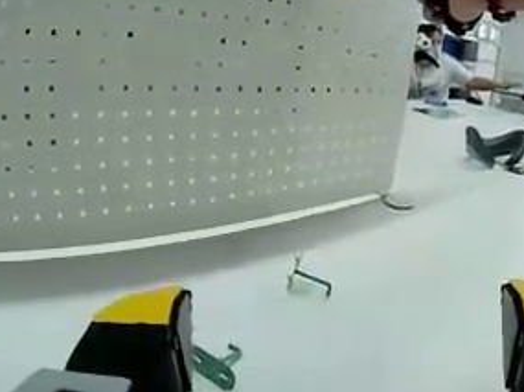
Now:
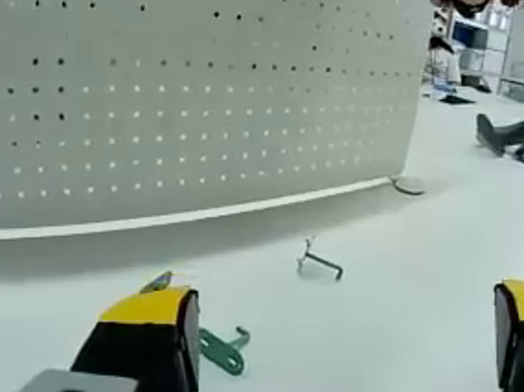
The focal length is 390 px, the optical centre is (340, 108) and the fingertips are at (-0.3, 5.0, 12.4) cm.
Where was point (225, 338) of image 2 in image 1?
[217, 355]
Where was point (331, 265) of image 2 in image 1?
[321, 282]
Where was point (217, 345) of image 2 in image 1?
[209, 361]
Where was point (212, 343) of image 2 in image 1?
[204, 359]
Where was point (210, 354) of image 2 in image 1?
[202, 369]
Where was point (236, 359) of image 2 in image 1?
[227, 375]
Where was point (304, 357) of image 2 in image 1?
[294, 372]
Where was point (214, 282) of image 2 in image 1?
[204, 301]
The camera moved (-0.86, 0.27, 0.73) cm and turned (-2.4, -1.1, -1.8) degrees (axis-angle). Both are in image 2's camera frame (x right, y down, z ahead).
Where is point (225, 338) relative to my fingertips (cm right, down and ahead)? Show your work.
Match in image 1: (217, 355)
Lens distortion: too large to triangulate
Depth by eye ≈ 25.3 cm
Right of the camera ≈ -8.8 cm
Down from the camera ≈ 17.7 cm
From the fingertips = (right, down, depth) − fingertips = (-8.8, 17.7, 25.3) − (-0.3, 5.0, 12.4) = (-8.5, 12.7, 12.9) cm
Between the fingers? no
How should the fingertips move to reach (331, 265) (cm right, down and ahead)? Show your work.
Match in image 1: (321, 282)
Lens distortion: too large to triangulate
Depth by eye ≈ 35.4 cm
Right of the camera ≈ -0.8 cm
Down from the camera ≈ 15.1 cm
From the fingertips = (right, down, depth) − fingertips = (-0.8, 15.1, 35.4) − (-0.3, 5.0, 12.4) = (-0.5, 10.1, 23.0) cm
Between the fingers? no
